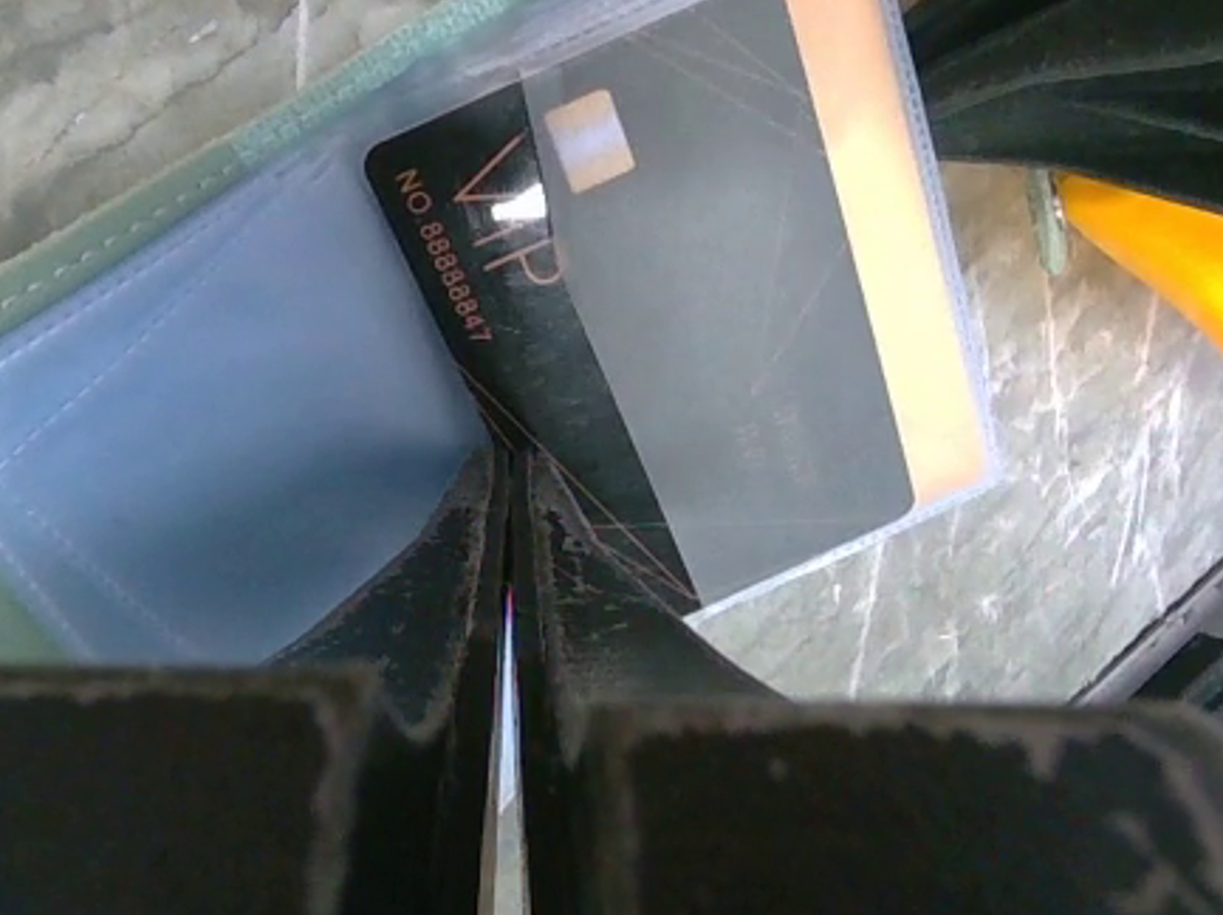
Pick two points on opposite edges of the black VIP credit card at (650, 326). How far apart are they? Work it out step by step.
Real size ≈ 5.4 cm
Opposite edges: (481, 400), (849, 241)
Size in the image = √((849 - 481)² + (400 - 241)²) = 401 px
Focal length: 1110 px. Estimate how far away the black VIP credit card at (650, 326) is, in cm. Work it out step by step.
Depth = focal length × real size / size in the image = 1110 × 5.4 / 401 = 14.9 cm
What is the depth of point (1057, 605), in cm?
26.5
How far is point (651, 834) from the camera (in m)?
0.032
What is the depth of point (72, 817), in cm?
3.1
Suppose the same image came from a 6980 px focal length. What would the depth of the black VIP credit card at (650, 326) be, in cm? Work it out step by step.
Depth = focal length × real size / size in the image = 6980 × 5.4 / 401 = 94.0 cm
